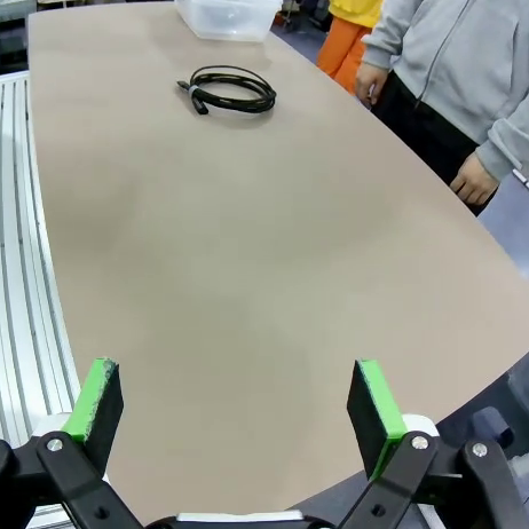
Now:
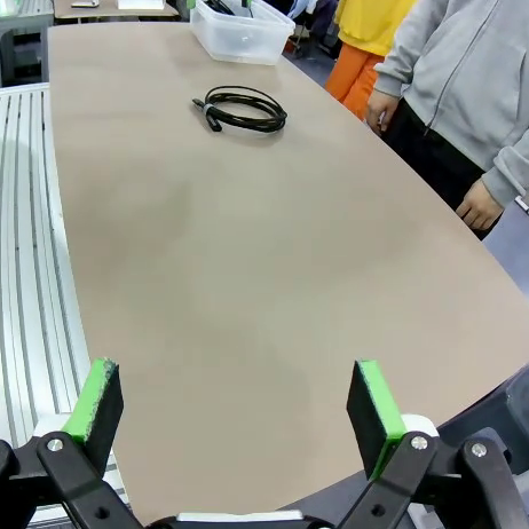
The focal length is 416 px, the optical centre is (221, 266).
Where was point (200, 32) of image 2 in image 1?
[185, 11]
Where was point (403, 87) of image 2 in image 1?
[392, 59]
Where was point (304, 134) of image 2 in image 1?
[294, 113]
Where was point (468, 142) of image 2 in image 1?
[461, 115]
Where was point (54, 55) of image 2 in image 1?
[34, 43]
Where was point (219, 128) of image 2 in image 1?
[205, 111]
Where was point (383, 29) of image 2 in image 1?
[374, 1]
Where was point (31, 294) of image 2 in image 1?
[18, 293]
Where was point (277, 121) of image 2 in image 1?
[266, 101]
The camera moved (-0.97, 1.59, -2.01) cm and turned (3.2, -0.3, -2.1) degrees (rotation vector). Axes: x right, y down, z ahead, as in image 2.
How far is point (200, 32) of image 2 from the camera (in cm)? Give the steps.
In image 1: (185, 11)
Lens distortion: too large to triangulate
Depth by eye ≈ 93.0 cm
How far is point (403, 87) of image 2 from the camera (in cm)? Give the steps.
In image 1: (392, 59)
Lens distortion: too large to triangulate
Depth by eye ≈ 93.7 cm
